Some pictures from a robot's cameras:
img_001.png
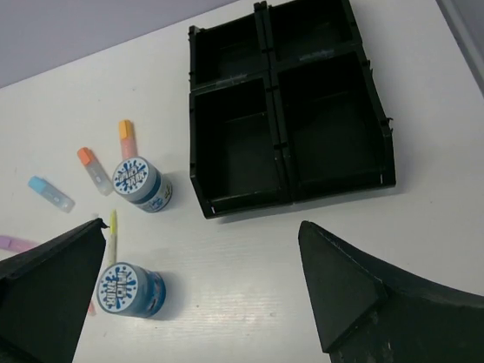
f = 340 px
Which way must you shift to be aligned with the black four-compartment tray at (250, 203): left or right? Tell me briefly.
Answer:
That's right.
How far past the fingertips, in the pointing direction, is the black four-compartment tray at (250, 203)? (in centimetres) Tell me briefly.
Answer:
18.8 cm more.
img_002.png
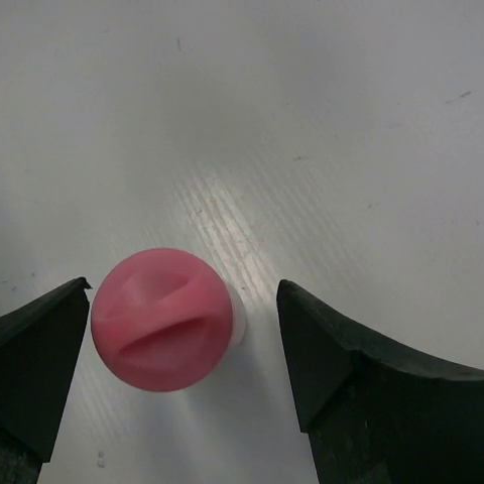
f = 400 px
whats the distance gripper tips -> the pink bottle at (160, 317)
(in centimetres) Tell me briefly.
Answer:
approx 4.6 cm
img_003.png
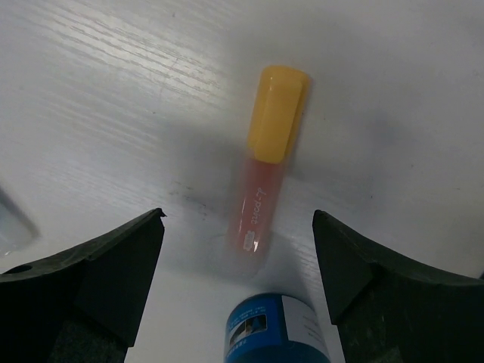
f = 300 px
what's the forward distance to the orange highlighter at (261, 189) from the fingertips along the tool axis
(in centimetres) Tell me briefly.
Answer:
1.7 cm more.
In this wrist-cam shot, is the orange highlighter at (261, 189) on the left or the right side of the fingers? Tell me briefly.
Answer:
Should be right.
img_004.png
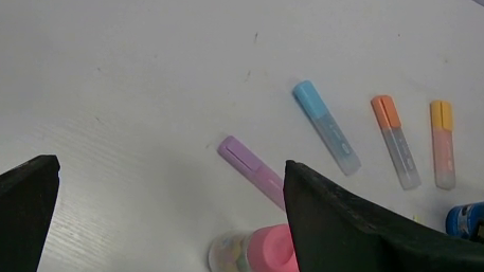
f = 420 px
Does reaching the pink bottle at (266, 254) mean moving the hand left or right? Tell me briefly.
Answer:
That's right.
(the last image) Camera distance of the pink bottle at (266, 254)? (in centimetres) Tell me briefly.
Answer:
The depth is 29.1 cm.
